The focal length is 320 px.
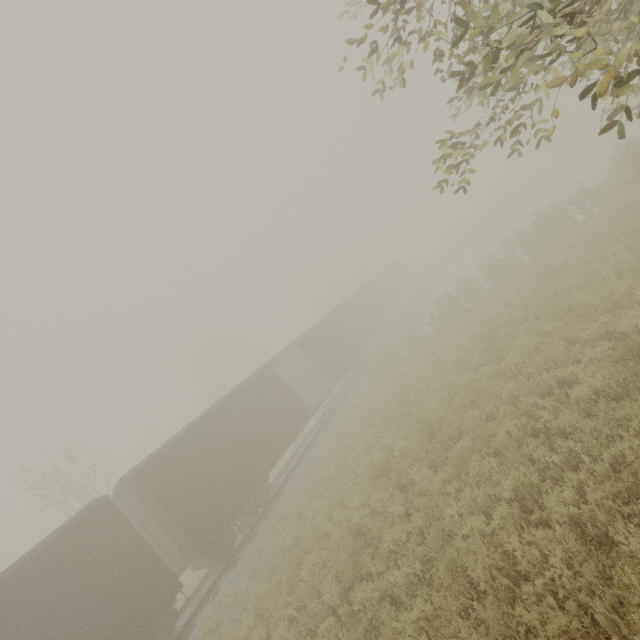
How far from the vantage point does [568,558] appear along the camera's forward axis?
13.4 feet

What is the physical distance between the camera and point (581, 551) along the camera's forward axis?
384cm

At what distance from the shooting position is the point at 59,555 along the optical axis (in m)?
8.62

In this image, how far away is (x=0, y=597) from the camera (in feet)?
25.1

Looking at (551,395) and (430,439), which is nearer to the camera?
(551,395)

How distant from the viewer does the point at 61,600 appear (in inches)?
322

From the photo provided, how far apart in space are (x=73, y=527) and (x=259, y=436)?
6857mm

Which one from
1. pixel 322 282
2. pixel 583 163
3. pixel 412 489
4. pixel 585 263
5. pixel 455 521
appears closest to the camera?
pixel 455 521

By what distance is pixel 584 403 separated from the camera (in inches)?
240

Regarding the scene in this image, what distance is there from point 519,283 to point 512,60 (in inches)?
528

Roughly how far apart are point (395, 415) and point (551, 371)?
601 centimetres

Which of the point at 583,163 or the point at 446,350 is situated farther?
the point at 583,163

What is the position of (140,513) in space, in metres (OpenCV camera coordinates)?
(-6.63, 7.15, 11.82)

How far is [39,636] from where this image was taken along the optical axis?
7.66 m

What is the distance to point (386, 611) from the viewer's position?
18.4ft

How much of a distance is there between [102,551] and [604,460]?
1220 centimetres

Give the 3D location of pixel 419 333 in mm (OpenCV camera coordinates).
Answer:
(5684, 771, 18281)

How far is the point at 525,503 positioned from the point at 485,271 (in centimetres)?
1540

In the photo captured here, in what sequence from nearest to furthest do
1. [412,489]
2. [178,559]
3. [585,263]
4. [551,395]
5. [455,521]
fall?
[455,521]
[551,395]
[412,489]
[585,263]
[178,559]

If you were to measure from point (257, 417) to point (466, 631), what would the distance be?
39.1ft

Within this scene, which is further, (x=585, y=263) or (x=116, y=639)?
(x=585, y=263)

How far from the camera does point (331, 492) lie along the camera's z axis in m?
10.8
